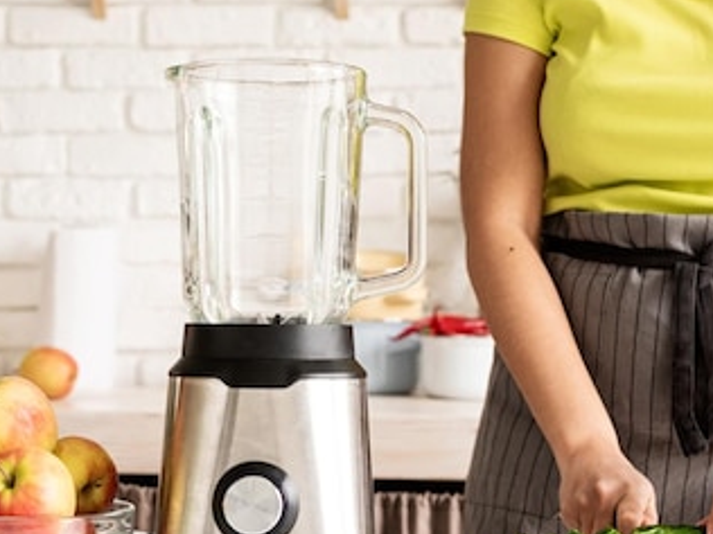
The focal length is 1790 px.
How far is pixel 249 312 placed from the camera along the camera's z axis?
1.25 metres

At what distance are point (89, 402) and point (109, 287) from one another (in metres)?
0.30

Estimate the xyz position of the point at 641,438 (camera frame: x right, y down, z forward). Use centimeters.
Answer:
(27, 16, 170)

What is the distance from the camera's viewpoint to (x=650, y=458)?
5.55 feet

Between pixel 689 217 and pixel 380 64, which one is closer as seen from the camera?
pixel 689 217

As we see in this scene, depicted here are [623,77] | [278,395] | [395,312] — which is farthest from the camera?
[395,312]

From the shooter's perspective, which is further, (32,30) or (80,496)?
(32,30)

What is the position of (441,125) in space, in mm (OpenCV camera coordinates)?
(158, -266, 3342)

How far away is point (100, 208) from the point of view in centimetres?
338

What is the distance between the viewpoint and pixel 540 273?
1633 millimetres

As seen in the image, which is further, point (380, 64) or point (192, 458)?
point (380, 64)

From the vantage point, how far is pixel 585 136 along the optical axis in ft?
5.45

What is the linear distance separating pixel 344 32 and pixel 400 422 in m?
0.95

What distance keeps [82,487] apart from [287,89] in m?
0.31

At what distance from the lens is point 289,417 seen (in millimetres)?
1133

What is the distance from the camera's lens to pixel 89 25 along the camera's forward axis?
11.1 ft

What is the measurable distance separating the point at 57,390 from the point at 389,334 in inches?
22.1

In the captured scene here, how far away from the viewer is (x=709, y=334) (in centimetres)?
169

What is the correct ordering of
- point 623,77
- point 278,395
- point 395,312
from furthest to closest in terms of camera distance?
point 395,312 > point 623,77 > point 278,395

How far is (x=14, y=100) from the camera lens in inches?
133

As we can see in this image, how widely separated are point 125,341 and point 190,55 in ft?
1.83

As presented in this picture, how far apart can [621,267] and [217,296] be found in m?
0.57

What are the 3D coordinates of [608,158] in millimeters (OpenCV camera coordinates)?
(236, -101, 1676)
